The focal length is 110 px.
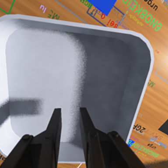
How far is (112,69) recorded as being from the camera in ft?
0.46

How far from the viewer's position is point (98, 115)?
157 mm

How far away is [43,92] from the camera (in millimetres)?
133

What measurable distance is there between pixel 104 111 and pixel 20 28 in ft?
0.49

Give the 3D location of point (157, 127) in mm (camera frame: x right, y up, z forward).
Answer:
(120, -71, 186)

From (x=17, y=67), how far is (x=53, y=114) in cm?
7.2

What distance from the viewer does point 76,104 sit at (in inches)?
5.76

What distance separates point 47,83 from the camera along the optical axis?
13.1 centimetres

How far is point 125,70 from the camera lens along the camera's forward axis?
14.3 centimetres

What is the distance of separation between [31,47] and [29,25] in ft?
0.07

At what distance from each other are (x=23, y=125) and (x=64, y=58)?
0.11 meters

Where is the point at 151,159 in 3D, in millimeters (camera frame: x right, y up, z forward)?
(123, -140, 209)

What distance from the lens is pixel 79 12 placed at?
116 millimetres

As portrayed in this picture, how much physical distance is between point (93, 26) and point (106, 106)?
0.11 meters

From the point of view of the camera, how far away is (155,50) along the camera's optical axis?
0.14m

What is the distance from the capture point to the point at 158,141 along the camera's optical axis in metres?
0.20

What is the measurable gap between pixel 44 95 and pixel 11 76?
0.05m

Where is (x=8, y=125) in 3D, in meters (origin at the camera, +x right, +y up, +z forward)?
(-0.102, -0.056, 0.132)
